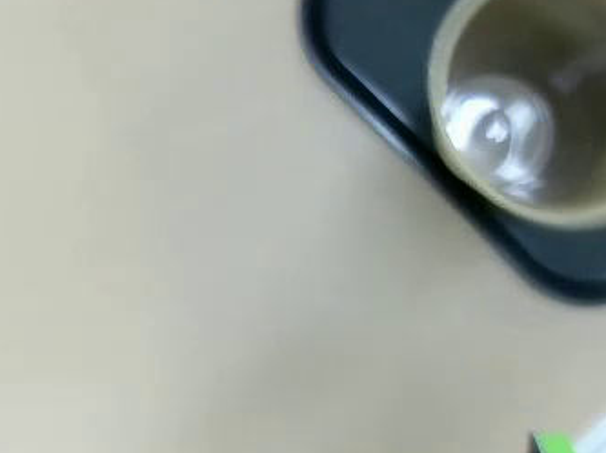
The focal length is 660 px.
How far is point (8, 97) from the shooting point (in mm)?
385

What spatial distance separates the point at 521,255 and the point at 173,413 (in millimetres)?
223

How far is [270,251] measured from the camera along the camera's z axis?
37.0cm

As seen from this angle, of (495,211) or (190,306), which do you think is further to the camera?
(190,306)

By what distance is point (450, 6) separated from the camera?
34.5 cm

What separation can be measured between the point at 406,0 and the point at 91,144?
0.200 metres

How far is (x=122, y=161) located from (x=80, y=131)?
3.3 cm

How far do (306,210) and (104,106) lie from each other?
135 millimetres

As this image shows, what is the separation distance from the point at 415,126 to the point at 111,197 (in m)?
0.180

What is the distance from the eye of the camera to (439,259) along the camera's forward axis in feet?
1.175

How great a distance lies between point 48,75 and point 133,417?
217mm

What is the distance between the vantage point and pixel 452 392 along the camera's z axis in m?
0.363

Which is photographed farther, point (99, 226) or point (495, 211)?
point (99, 226)

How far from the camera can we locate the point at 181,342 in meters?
0.382

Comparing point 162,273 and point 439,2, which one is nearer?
point 439,2

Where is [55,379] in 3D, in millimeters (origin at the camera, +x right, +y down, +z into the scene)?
(-158, 97, 395)

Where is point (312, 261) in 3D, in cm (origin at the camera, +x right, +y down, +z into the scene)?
(0.5, 1.9, 36.8)

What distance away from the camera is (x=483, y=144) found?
1.069 feet

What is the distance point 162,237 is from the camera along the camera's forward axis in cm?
37.8

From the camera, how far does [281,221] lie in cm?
36.8

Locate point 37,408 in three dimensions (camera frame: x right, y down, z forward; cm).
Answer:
(-17.4, 11.9, 39.9)
